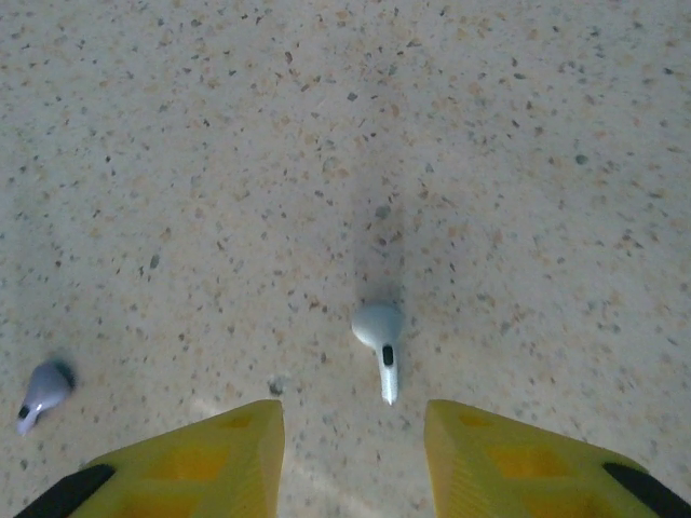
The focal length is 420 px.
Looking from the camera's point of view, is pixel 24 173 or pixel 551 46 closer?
pixel 551 46

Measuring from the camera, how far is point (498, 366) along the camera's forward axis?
13.8 cm

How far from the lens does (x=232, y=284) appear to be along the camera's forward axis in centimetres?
15.1

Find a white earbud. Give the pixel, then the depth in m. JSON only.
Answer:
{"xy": [378, 327], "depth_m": 0.135}

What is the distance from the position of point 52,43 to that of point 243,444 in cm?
16.8

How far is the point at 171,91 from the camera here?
149 millimetres

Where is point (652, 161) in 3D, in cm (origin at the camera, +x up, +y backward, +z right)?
(3.1, -12.6, 9.2)

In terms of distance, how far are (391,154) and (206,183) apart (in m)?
0.066

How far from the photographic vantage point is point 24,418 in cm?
15.5

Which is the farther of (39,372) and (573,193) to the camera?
(39,372)

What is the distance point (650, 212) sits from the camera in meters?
0.127

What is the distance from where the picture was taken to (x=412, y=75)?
135 millimetres

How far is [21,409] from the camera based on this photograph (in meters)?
0.154

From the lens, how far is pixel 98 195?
15.7 cm

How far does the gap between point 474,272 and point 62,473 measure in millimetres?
180

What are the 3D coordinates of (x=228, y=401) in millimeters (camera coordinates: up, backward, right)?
(-51, -155, -44)

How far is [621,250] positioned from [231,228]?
127mm
